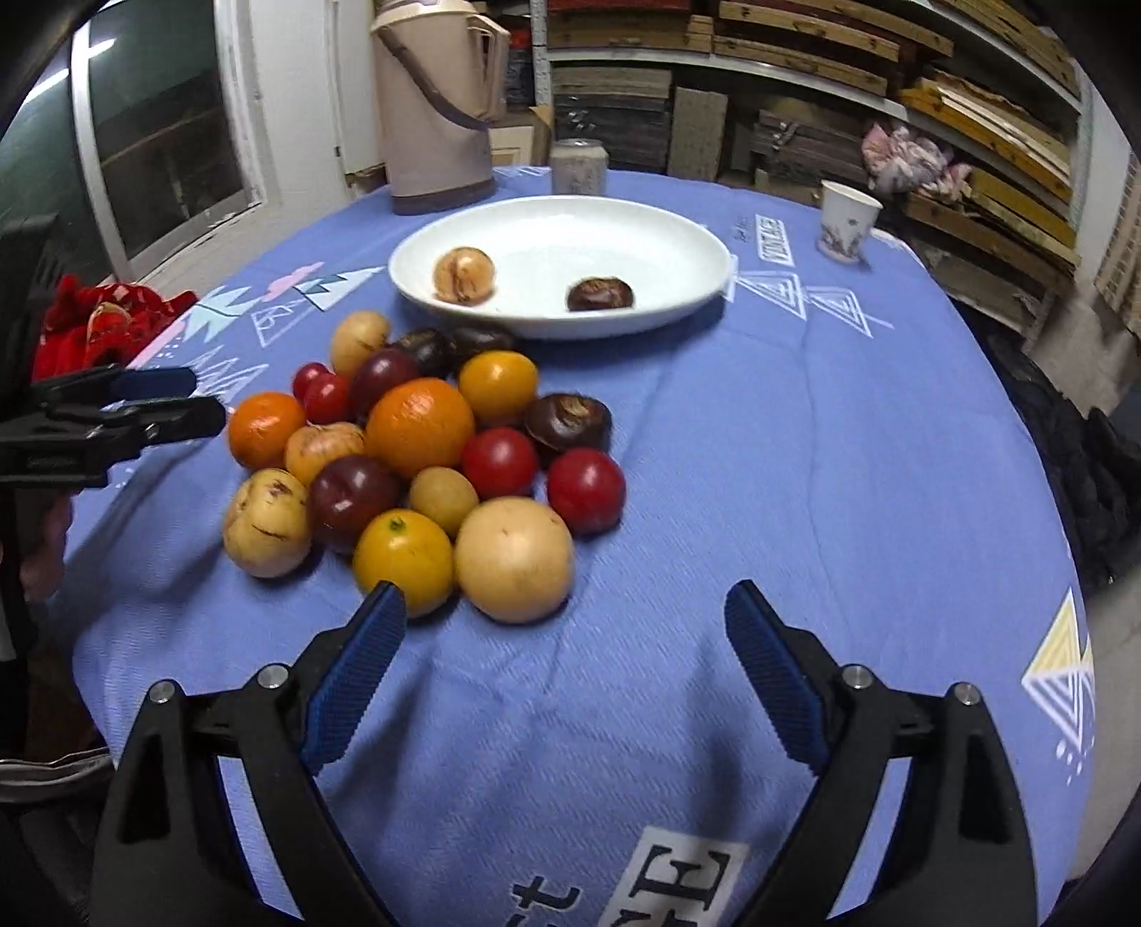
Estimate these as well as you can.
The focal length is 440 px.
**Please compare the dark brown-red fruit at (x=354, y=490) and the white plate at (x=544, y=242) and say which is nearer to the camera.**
The dark brown-red fruit

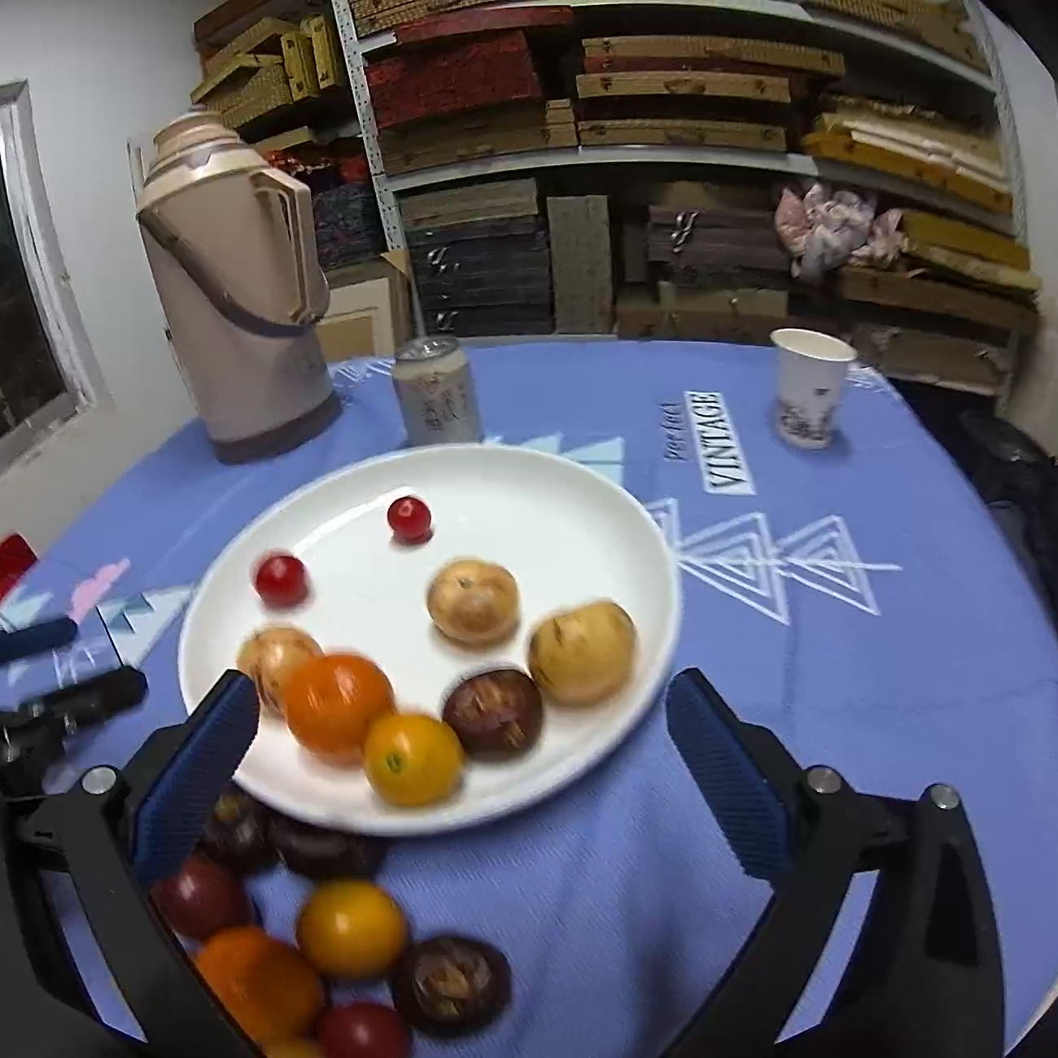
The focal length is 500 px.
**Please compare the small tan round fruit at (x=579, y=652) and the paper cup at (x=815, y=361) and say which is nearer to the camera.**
The small tan round fruit

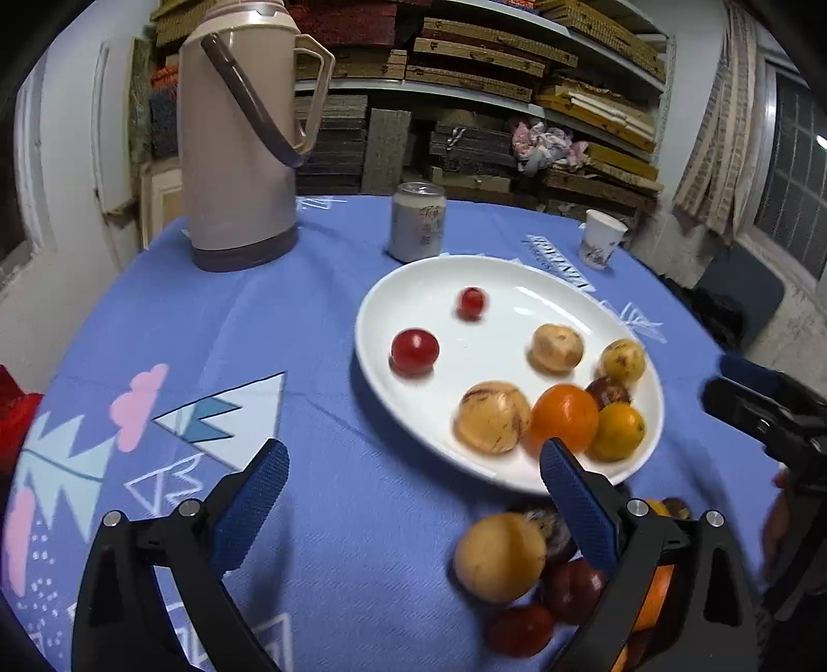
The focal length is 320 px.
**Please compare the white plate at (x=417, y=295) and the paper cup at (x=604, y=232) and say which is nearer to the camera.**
The white plate

